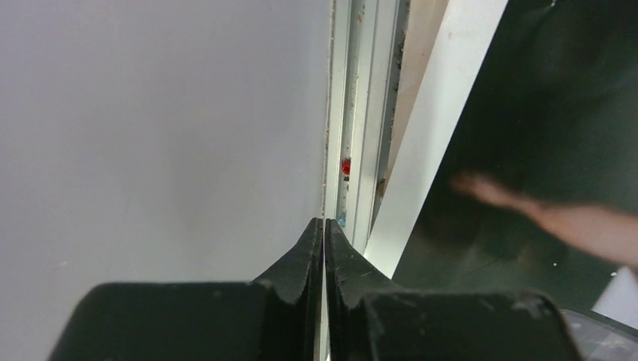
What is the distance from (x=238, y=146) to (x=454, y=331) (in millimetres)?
136

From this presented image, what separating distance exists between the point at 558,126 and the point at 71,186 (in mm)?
152

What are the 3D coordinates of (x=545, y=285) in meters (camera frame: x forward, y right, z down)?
(0.122, 0.084, 0.040)

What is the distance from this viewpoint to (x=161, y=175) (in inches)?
4.78

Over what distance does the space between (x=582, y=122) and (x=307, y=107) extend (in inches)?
5.14

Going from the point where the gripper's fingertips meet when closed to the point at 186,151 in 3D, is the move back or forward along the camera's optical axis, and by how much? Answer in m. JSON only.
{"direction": "back", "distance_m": 0.021}

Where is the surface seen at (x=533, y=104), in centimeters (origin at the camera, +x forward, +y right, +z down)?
(10.4, 6.8, -2.5)

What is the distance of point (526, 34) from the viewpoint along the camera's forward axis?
0.325 ft

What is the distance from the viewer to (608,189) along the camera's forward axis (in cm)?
10.1

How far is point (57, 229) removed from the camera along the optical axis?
3.81 inches

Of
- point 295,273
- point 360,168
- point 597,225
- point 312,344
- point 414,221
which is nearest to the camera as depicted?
point 312,344

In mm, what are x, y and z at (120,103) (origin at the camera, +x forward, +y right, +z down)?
(102, -65, -25)

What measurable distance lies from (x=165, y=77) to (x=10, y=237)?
2.55 inches

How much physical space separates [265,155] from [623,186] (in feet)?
0.469

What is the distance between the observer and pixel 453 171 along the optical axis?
0.416ft

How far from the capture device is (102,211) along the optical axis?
0.107 meters

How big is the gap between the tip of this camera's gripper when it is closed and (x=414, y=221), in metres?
0.040

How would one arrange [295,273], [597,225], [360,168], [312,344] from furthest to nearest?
[360,168], [597,225], [295,273], [312,344]

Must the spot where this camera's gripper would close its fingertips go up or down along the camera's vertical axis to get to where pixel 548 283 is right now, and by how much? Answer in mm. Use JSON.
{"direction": "down", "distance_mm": 19}

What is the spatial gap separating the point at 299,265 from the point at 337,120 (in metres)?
0.137

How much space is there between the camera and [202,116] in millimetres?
130

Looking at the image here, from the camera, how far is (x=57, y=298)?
0.102 meters

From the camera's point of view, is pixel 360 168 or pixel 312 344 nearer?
pixel 312 344

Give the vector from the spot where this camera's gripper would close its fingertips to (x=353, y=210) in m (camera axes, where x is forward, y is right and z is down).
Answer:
(0.070, 0.020, 0.001)

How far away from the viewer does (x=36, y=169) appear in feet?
0.292

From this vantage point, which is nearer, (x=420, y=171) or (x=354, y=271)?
(x=354, y=271)

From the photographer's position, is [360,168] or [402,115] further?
[360,168]
